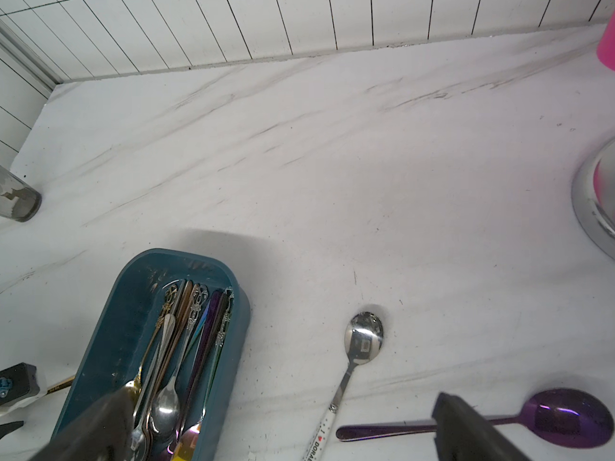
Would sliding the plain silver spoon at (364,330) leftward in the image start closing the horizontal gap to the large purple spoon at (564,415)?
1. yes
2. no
2

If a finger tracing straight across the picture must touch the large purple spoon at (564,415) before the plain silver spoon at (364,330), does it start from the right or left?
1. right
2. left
1

